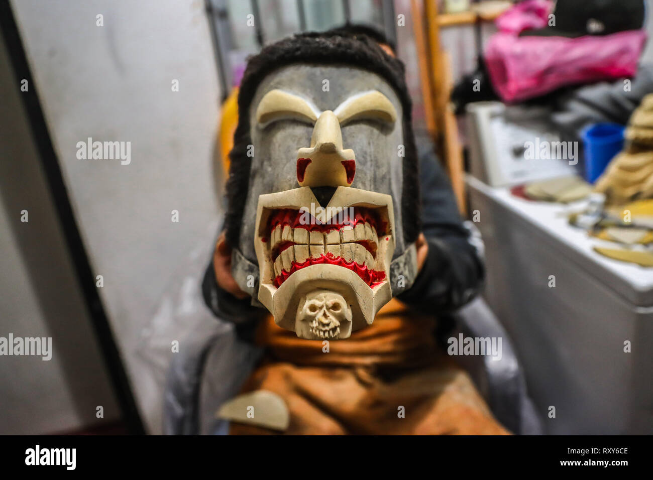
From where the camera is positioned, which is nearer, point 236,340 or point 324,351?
point 324,351

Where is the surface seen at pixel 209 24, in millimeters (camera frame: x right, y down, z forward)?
(-202, -372, 770)

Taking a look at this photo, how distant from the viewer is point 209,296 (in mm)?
659

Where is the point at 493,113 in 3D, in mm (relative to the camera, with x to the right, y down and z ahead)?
(422, -320, 1132)

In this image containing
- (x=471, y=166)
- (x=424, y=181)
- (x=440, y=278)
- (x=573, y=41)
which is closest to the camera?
(x=440, y=278)

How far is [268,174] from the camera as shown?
475mm

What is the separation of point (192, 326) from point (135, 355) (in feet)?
0.80

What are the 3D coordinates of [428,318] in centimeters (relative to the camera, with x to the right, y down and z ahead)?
(18, 14, 79)

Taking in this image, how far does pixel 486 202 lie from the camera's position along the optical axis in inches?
45.1

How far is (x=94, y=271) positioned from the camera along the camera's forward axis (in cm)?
104

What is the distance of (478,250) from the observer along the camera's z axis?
0.86 meters

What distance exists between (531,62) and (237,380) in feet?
3.27

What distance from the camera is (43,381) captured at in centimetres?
91

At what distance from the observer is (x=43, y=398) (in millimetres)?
897

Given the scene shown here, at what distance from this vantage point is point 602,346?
0.76 meters

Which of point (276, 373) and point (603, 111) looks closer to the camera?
point (276, 373)

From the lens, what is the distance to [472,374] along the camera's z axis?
896mm

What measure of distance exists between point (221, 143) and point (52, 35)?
1.18 ft

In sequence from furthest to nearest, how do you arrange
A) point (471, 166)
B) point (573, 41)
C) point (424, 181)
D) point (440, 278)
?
point (471, 166) > point (573, 41) > point (424, 181) > point (440, 278)

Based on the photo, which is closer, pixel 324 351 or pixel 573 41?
pixel 324 351

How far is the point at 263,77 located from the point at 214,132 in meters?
0.56

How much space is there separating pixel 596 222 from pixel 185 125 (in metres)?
0.86

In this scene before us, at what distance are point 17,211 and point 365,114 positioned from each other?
75cm
